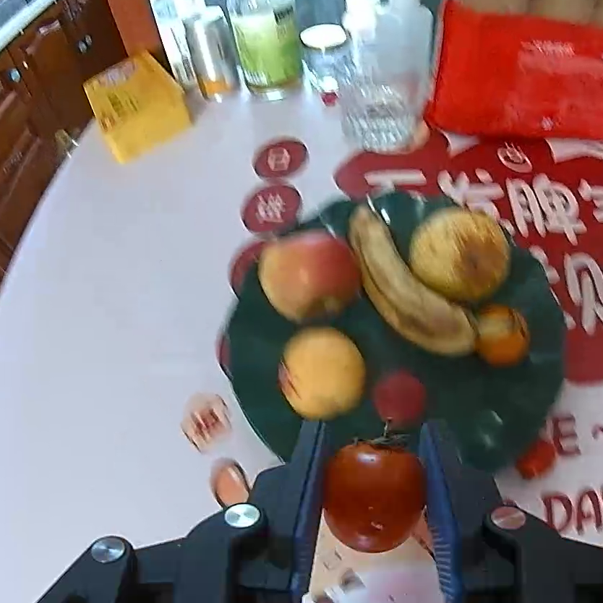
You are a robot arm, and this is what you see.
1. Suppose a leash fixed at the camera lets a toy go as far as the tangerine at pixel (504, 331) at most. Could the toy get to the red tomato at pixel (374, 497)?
yes
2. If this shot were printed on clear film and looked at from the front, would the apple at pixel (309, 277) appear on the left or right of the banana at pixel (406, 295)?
left
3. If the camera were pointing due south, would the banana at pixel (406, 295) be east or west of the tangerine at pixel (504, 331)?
east
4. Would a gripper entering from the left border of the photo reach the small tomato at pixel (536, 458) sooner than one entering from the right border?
no
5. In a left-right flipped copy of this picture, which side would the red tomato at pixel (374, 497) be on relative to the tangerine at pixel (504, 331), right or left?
right
